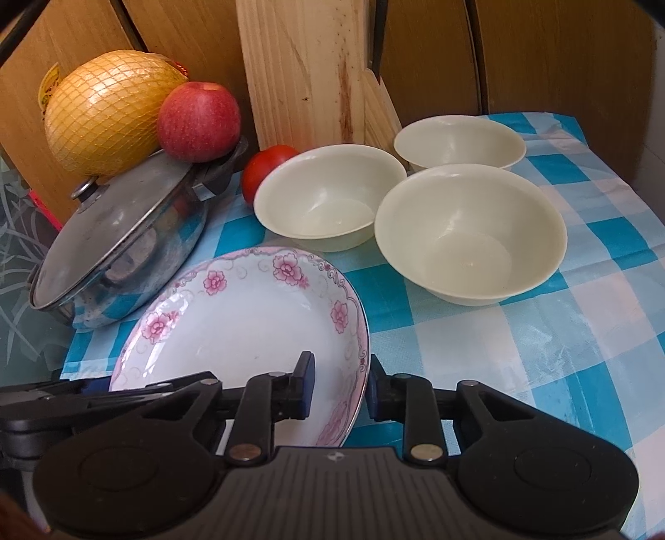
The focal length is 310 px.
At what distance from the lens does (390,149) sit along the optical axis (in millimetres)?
278

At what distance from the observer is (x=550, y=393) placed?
131 millimetres

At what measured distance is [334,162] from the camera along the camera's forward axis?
0.835ft

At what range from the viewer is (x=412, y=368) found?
167 mm

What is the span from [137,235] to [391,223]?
193mm

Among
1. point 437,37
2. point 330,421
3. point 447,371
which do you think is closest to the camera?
point 330,421

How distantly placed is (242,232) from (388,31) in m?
0.281

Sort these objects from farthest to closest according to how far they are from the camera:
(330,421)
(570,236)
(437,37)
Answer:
(437,37) → (570,236) → (330,421)

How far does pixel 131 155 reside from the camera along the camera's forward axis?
24.8cm

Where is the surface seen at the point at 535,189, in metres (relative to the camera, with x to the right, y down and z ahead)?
(0.130, -0.064, 0.164)

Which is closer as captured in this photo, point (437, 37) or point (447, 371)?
point (447, 371)

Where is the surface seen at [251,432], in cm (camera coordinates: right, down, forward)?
(-1.9, 3.3, 6.4)

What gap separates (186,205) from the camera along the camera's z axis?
0.834ft

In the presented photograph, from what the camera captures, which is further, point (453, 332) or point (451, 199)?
point (451, 199)

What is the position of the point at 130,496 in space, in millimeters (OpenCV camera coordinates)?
(-36, 36, 36)

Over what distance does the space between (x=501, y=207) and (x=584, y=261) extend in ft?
0.258

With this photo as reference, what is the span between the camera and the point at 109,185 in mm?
254

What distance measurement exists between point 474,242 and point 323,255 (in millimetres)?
115

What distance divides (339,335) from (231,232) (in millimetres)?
200

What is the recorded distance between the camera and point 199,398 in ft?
0.258

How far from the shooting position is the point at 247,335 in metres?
0.187

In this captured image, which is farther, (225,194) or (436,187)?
(225,194)
